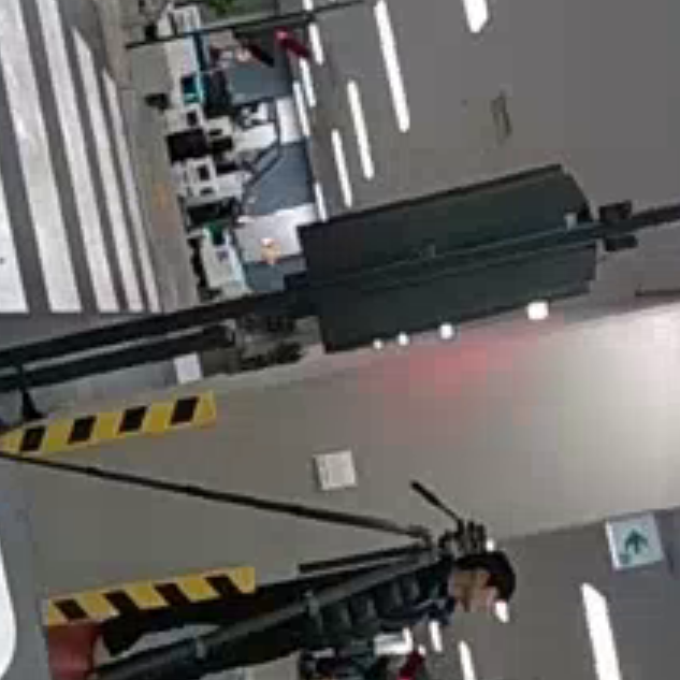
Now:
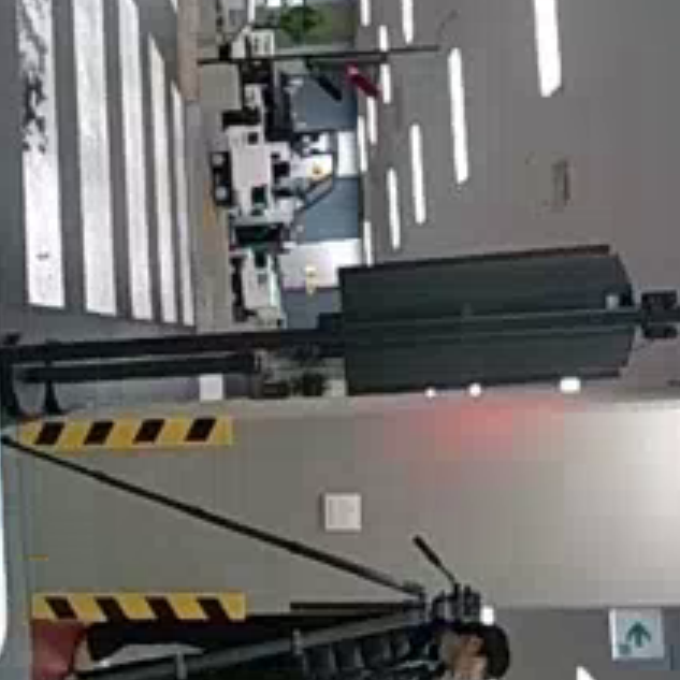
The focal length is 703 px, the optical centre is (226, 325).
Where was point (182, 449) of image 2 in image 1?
[168, 433]
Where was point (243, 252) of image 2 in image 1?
[199, 232]
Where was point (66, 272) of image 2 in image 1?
[24, 275]
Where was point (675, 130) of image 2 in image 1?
[605, 47]
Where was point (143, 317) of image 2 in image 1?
[109, 310]
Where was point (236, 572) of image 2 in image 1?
[241, 545]
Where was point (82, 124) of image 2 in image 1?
[17, 126]
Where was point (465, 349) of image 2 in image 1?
[436, 287]
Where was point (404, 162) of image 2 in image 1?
[346, 121]
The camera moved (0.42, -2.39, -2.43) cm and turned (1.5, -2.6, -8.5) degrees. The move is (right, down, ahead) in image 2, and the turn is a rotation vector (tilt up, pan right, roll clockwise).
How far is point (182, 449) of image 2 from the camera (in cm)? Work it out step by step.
Match in image 1: (168, 433)
Lens distortion: small
With the camera's turn undone = (168, 433) rotated by (-1.5, 2.6, 8.5) degrees = (183, 444)
Disparity in y = 444 - 449 = -5 px, too small to triangulate
Estimated depth ≈ 254.3 cm
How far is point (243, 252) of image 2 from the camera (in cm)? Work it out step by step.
Match in image 1: (199, 232)
Lens distortion: small
With the camera's turn undone = (199, 232) rotated by (-1.5, 2.6, 8.5) degrees = (243, 250)
Disparity in y = 250 - 252 = -2 px, too small to triangulate
Estimated depth ≈ 835.5 cm
